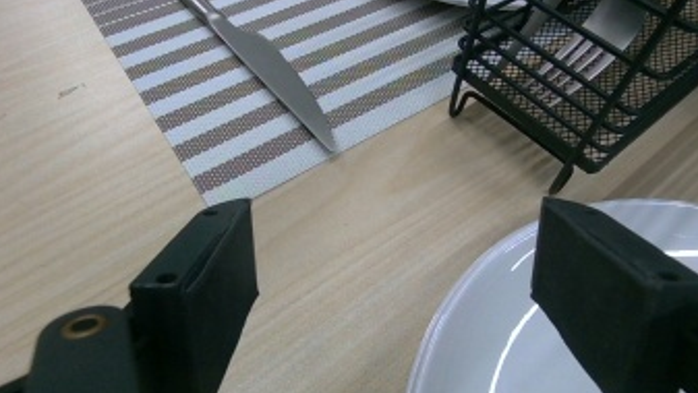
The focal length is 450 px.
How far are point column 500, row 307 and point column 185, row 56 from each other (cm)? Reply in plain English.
Measured point to point, point column 500, row 307 and point column 185, row 56 are 21.2 cm apart.
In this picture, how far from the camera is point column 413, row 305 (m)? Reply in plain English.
Point column 413, row 305 is at a depth of 0.173 m.
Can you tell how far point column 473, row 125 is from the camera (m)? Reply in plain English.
From where the picture was taken, point column 473, row 125 is about 0.227 m away.
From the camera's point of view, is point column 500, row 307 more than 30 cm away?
nope
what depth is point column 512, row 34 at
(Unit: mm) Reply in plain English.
Point column 512, row 34 appears at a camera distance of 170 mm.
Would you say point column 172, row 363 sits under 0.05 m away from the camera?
nope
